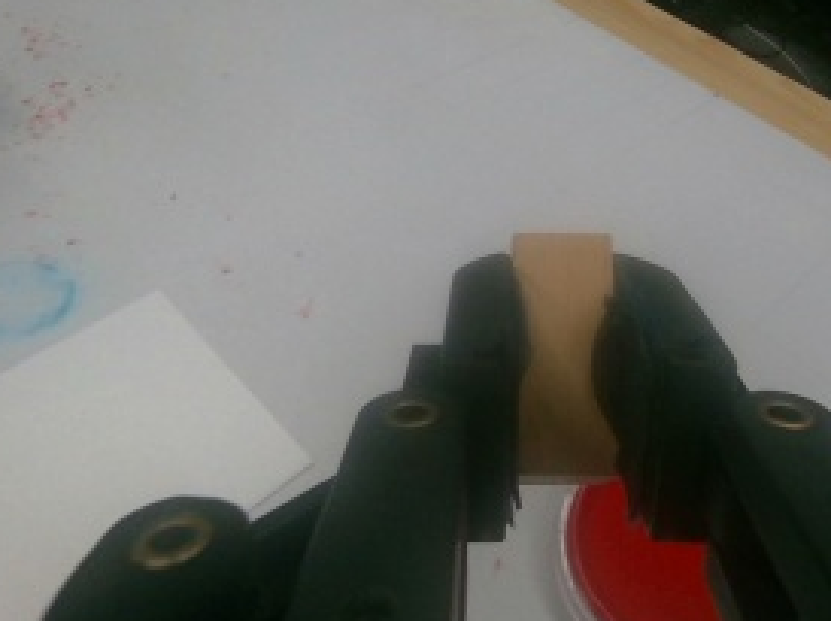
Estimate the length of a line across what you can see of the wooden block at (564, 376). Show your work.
True size ≈ 3.8 cm
Endpoints: (562, 234), (566, 479)
Size in the image = √((566 - 562)² + (479 - 234)²) = 245 px
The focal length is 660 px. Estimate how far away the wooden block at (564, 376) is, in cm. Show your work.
Distance from the camera = focal length · true size / size in the image = 660 · 3.8 / 245 = 10.2 cm
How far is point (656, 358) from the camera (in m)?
0.081
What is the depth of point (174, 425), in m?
0.243
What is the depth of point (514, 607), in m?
0.214
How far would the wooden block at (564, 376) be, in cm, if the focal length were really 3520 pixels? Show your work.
Distance from the camera = focal length · true size / size in the image = 3520 · 3.8 / 245 = 54.6 cm
